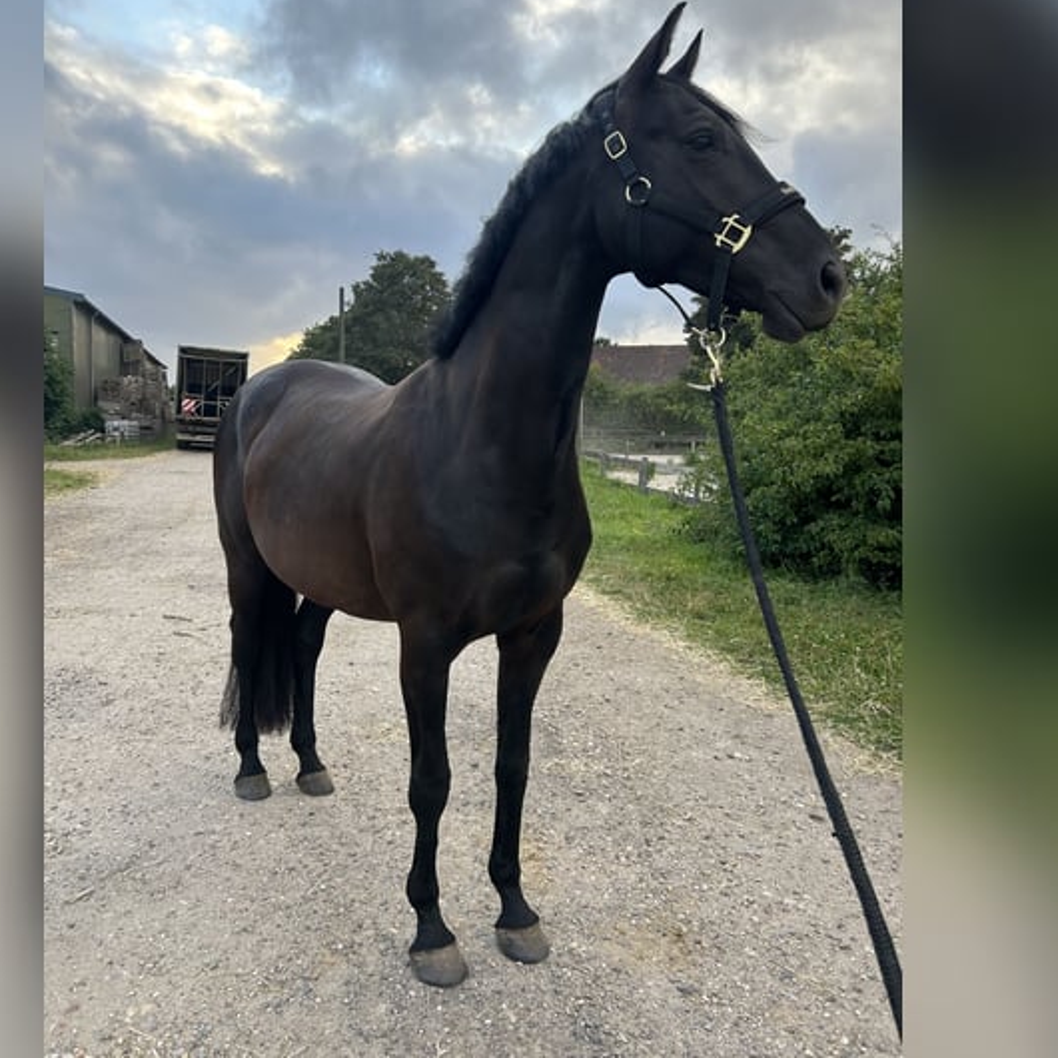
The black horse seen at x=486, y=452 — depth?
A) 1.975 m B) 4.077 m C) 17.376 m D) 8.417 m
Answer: A
